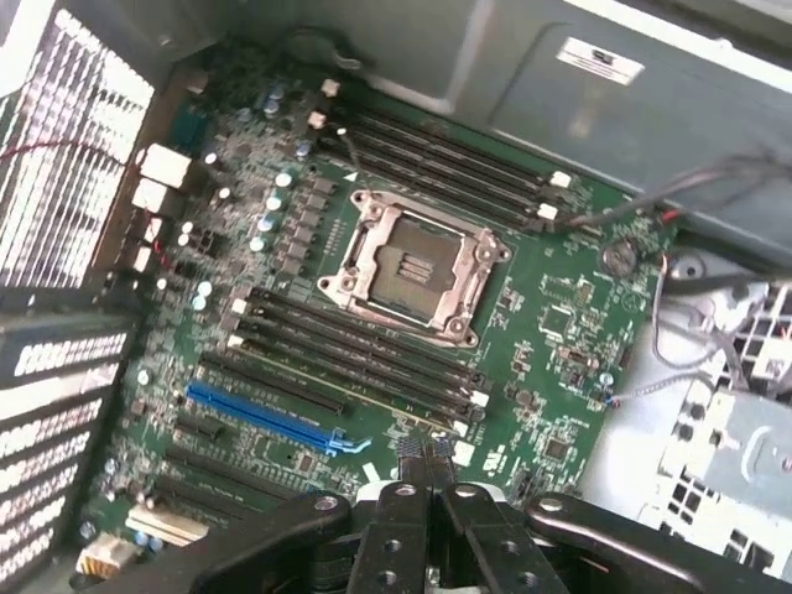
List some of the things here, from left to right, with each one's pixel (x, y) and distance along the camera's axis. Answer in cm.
black ram slot: [172, 489], 28.8 cm
black ram slot: [176, 454], 28.6 cm
black ram slot: [209, 428], 28.7 cm
black ram slot: [227, 365], 28.7 cm
black ram slot: [253, 343], 28.4 cm
black ram slot: [307, 324], 29.1 cm
blue pcie slot: [333, 442], 28.2 cm
black cable: [345, 57], 27.1 cm
green motherboard: [360, 271], 29.0 cm
black ram slot: [381, 163], 29.3 cm
silver cpu socket: [411, 266], 29.5 cm
black ram slot: [464, 180], 29.3 cm
black ram slot: [469, 157], 29.5 cm
black cable: [672, 286], 31.5 cm
black cable: [764, 167], 20.9 cm

